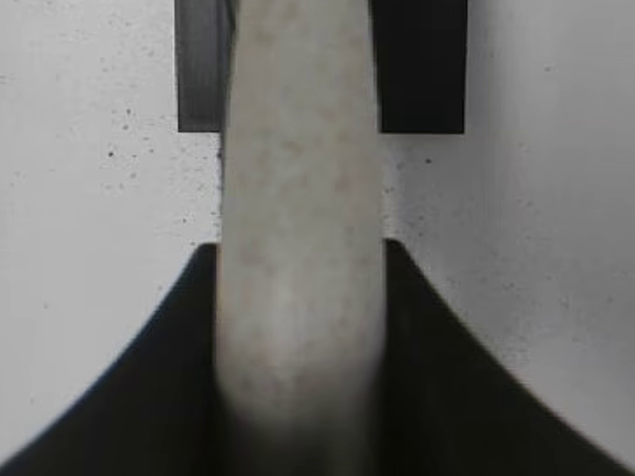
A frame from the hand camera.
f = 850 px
Estimate depth: pixel [421, 44]. (in cm) A rough figure will do.
=> approximately 22 cm
the camera and pixel [623, 14] less than 36 cm apart? Yes or no?
=> yes
i need the depth for pixel [365, 156]
(in cm) A rough figure will do.
=> approximately 9 cm
Need to know the nearer one: the knife located at [299, 100] or pixel [159, 103].
=> the knife located at [299, 100]
Along the viewing direction, how far away is pixel [386, 393]? (in cm) A rough figure will do.
=> approximately 9 cm
Distance, the knife located at [299, 100] to pixel [386, 393]? (in cm) A rough figure will do.
=> approximately 3 cm
Check whether the distance from the camera to pixel [262, 192] is below 4 cm. Yes or no?
=> no
